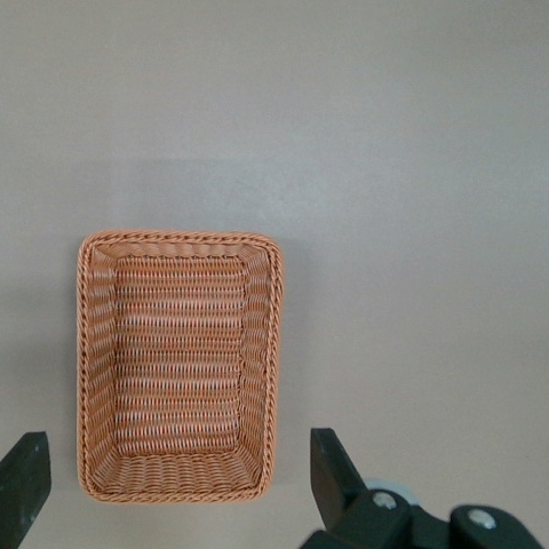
Depth reading at the basket at <180, 308>? (in cm) Round it. Tell me briefly. -> Roughly 59 cm.
Would you say the basket at <180, 308> is wider than 35 cm? (Y/N) -> N.
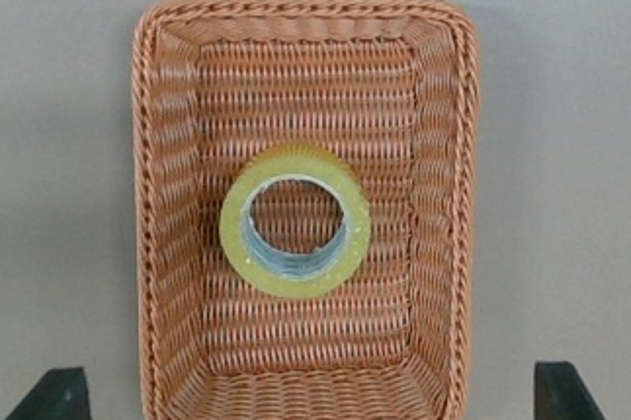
Depth reading at the tape at <272, 270>? (in cm) Round it. Tell me briefly. -> Roughly 58 cm.
Would you say the tape at <272, 270> is wider than 30 cm? (Y/N) -> N.
